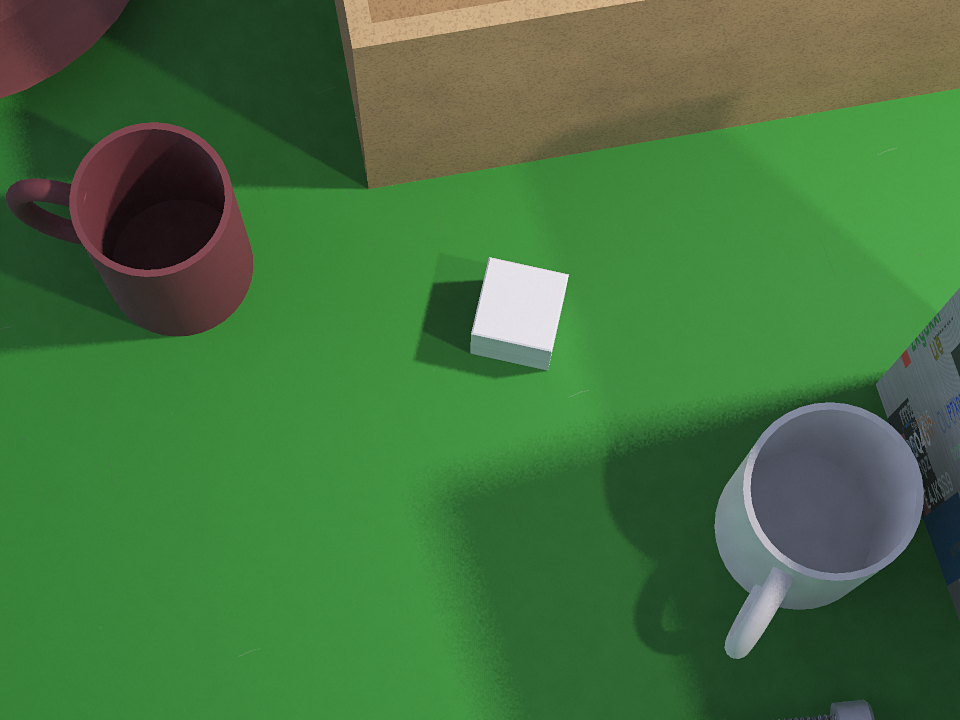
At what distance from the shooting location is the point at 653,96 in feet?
3.02

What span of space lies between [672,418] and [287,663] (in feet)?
0.68

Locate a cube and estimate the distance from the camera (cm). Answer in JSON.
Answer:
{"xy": [518, 313], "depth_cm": 92.1}

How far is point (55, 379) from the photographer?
37.32 inches

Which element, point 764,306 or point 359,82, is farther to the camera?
point 764,306

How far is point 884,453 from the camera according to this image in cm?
87.5

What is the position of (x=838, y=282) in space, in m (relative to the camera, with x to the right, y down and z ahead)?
(0.167, -0.036, 0.965)

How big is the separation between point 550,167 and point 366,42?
18.8 centimetres

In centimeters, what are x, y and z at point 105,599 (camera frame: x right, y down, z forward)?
(-16.7, 10.7, 92.4)

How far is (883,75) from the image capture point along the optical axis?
37.45 inches

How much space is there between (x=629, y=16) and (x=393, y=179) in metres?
0.18

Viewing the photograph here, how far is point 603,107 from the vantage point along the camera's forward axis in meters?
0.92

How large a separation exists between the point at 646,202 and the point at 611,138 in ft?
0.11

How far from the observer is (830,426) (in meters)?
0.88

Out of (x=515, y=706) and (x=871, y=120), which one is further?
(x=871, y=120)

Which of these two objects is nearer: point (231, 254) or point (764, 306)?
point (231, 254)

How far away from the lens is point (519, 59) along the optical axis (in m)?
0.85

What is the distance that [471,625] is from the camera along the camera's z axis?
92.3 centimetres
